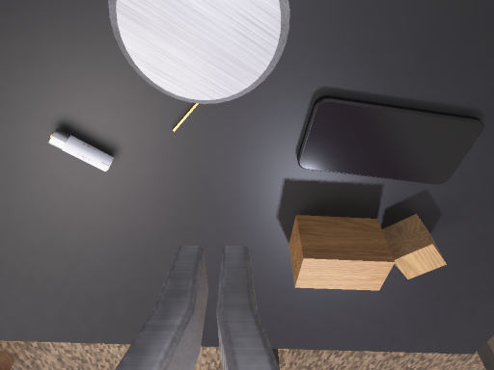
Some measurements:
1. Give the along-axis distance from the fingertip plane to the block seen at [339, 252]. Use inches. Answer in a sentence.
The gripper's remaining advance to be level with the block seen at [339, 252] is 7.4 in.
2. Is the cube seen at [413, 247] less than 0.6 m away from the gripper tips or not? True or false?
True
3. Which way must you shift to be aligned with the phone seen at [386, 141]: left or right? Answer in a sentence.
Relative to my fingers, the phone seen at [386, 141] is on my right.
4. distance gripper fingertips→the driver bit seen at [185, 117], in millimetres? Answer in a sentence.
Measured at the fingertips, my distance to the driver bit seen at [185, 117] is 223 mm.
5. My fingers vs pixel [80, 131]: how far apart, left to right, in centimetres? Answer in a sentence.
Taken left-right from the claw, pixel [80, 131] is located 13.5 cm to the left.
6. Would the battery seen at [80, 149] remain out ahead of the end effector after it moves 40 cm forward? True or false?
False
